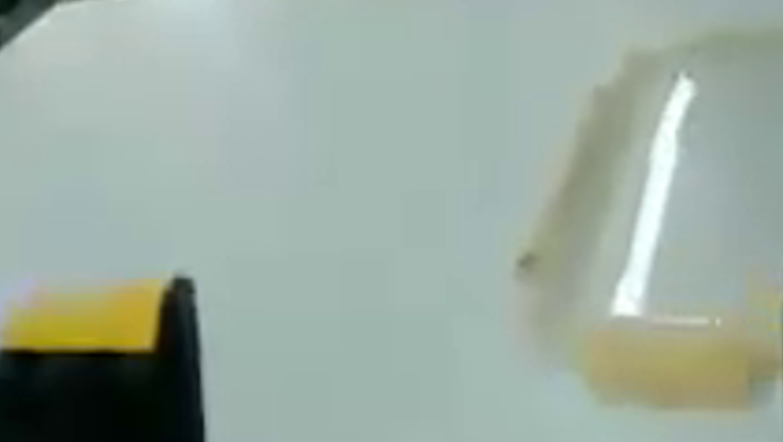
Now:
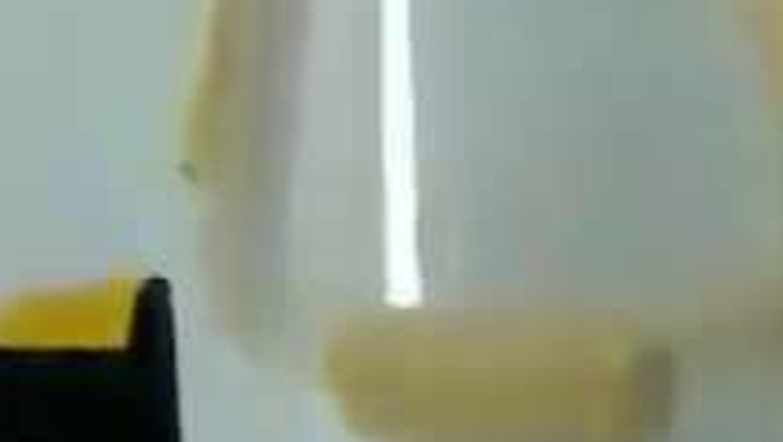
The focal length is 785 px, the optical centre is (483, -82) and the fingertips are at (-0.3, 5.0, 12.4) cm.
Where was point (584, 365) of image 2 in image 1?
[709, 350]
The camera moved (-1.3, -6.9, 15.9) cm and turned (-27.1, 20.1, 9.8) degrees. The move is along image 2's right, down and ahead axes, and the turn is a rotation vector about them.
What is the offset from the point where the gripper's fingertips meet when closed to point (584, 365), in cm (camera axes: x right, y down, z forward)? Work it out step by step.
In image 1: (709, 350)
Lens distortion: too large to triangulate
Depth by eye ≈ 13.6 cm
Right of the camera ≈ 2.0 cm
Down from the camera ≈ 8.8 cm
Offset = (right, down, depth) - fingertips = (2.0, 8.8, 13.6) - (-0.3, 5.0, 12.4) = (2.3, 3.8, 1.2) cm
Between the fingers? no
